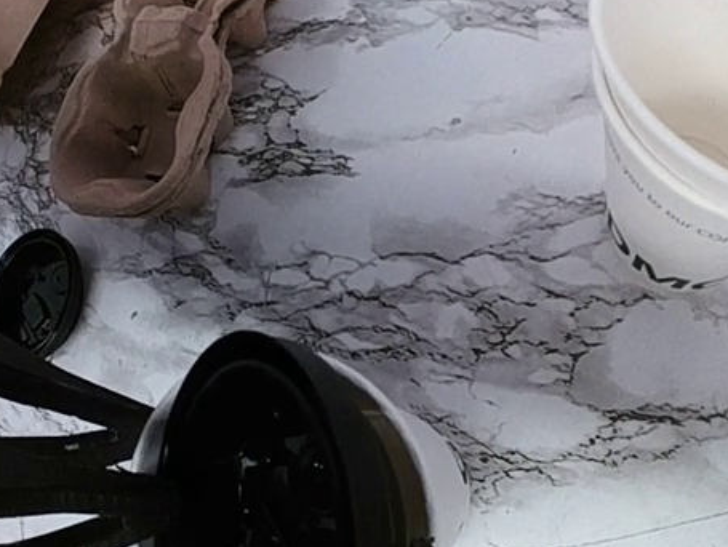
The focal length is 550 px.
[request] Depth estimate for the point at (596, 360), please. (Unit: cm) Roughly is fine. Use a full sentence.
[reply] From the lens, the point at (596, 360) is about 21 cm away.
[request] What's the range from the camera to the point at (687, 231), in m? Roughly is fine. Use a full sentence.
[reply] Along the camera's viewing axis, the point at (687, 231) is 0.14 m out.
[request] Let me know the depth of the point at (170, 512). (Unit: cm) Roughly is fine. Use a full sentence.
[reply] The range from the camera to the point at (170, 512) is 12 cm.
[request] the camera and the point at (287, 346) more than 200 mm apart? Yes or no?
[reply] no
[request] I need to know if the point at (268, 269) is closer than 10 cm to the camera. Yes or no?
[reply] no
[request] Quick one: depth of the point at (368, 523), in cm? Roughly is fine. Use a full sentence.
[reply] The camera is separated from the point at (368, 523) by 9 cm.
